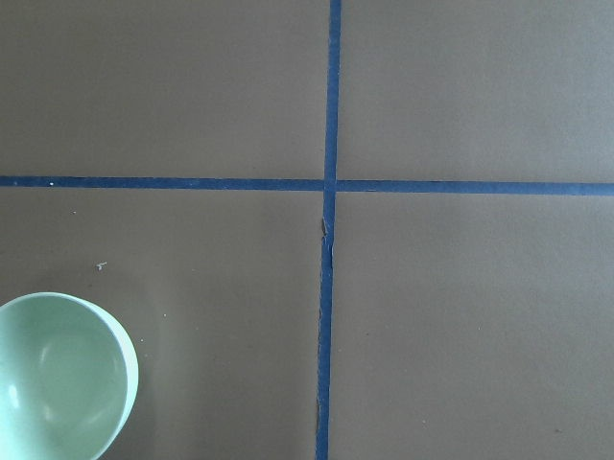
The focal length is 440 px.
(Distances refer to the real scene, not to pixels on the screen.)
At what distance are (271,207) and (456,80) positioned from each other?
0.19m

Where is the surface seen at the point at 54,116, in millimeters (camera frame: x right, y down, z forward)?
(-234, -103, 407)

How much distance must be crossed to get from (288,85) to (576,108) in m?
0.25

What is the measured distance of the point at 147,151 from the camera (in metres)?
0.40

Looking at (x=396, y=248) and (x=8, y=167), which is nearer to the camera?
(x=396, y=248)

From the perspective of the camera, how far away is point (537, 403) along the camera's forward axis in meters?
0.35

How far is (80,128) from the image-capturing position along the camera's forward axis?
1.326 feet

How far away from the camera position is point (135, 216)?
39.3 cm

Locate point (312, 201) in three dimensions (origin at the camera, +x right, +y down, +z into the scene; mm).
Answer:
(3, -23, 382)

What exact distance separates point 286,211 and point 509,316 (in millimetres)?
204

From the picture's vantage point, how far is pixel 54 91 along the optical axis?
1.343 feet

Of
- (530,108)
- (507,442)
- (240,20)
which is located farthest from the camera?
(240,20)

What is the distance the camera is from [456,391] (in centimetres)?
35.9

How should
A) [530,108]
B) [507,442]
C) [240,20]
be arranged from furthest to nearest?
[240,20]
[530,108]
[507,442]

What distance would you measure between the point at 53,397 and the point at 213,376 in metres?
0.14

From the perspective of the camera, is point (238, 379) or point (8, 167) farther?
point (8, 167)

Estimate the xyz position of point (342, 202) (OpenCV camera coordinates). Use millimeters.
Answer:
(29, -22, 380)

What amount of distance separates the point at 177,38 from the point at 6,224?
23.0 centimetres

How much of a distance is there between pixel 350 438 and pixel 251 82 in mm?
315

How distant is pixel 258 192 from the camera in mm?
387

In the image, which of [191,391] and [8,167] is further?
[8,167]

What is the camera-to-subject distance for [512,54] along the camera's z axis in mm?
381

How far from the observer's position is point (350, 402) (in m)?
0.36
